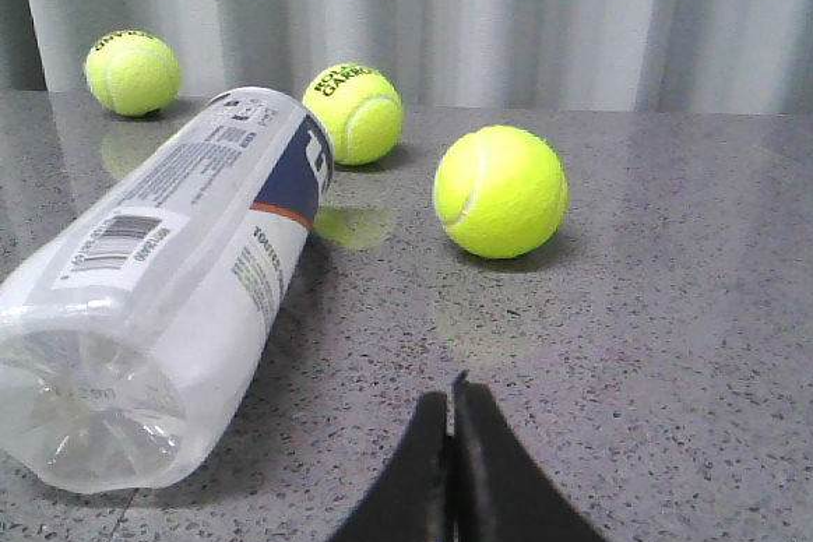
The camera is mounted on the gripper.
Which would be closer to the fingertips, the Wilson tennis ball located at x=355, y=101 or the plain yellow-green ball located at x=500, y=185? Tell me briefly.
The nearer one: the plain yellow-green ball.
